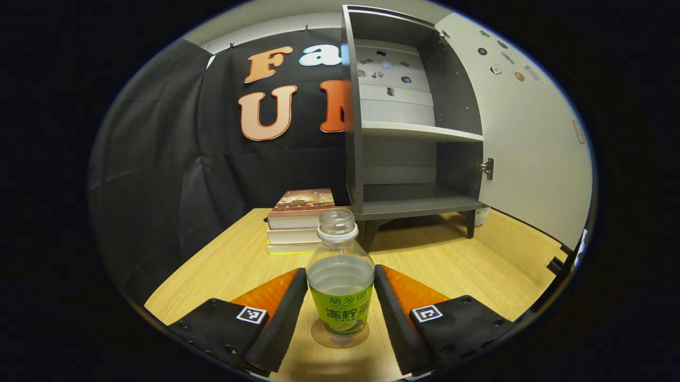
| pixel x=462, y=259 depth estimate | 12.4 inches. |
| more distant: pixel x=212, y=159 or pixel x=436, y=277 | Pixel x=212, y=159. |
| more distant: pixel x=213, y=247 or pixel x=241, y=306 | Pixel x=213, y=247. |
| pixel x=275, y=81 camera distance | 25.6 inches. |
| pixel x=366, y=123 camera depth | 12.3 inches. |
